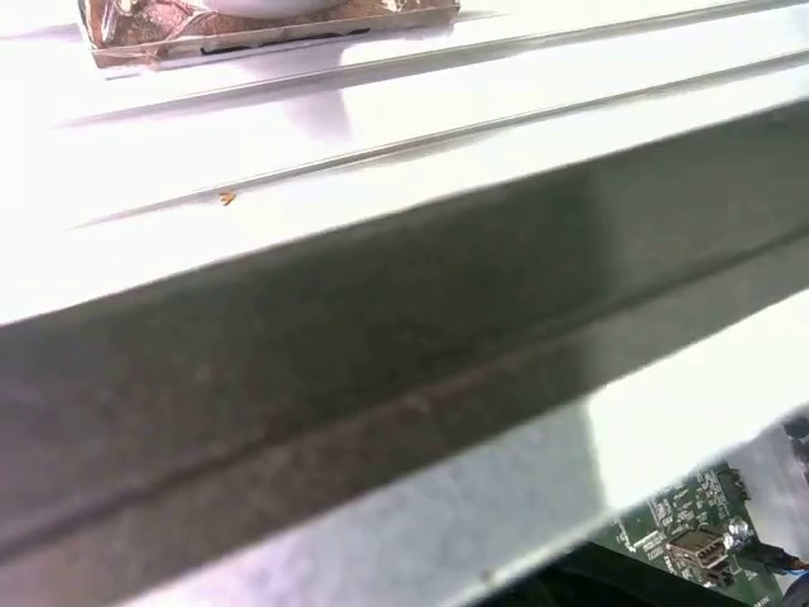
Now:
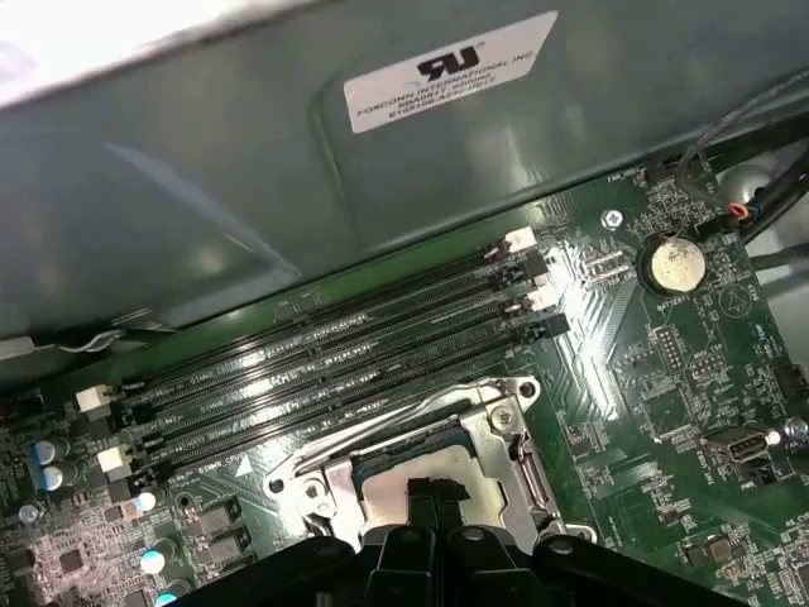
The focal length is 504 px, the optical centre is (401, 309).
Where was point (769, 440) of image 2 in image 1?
[726, 544]
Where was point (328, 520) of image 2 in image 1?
out of view
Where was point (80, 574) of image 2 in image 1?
out of view
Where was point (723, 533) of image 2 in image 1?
out of view
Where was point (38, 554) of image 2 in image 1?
out of view
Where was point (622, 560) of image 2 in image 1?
on the gripper
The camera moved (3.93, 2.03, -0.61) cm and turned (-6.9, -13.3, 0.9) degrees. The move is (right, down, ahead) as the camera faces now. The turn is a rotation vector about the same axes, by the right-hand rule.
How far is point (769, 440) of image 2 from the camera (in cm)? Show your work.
In image 1: (726, 544)
Lens distortion: small
With the camera's turn undone = (726, 544) rotated by (6.9, 13.3, -0.9) degrees = (904, 506)
Shift in x = 904 - 769 = 135 px
Pixels from centre = 904 - 401 = 503 px
Depth = (focal length * move right - pixels from centre * move ahead) / shift = (504 * 3.93 - 503 * (-0.61)) / 135 = (1980.72 - (-306.83)) / 135 = 2287.55 / 135 = 16.9 cm
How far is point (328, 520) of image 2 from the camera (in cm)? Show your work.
In image 1: out of view, so can't triangulate
Depth ≈ 17.0 cm
